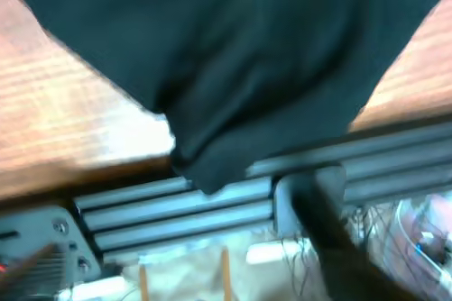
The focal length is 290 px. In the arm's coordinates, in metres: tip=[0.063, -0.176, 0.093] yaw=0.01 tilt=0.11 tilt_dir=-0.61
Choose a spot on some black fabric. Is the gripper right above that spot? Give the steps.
Black fabric: at (259, 65)
Where the gripper would land: (181, 133)
Gap right in the image ≈ 0.045 m
Gap up in the image ≈ 0.038 m
Image right, in the arm's axes = (cos(yaw), sin(yaw)) = (cos(0.01), sin(0.01)) = (1.000, 0.010)
Image up, in the arm's axes = (-sin(yaw), cos(yaw)) = (-0.010, 1.000)
Move = gap right * image right + gap up * image up = 0.045 * (1.000, 0.010) + 0.038 * (-0.010, 1.000) = (0.045, 0.038) m
Goal = tip + move = (0.063, -0.176) + (0.045, 0.038) = (0.108, -0.138) m
Distance to move = sqrt(0.045^2 + 0.038^2) = 0.059 m
Lined up (within 0.02 m)? 0.059 >= 0.02, so no
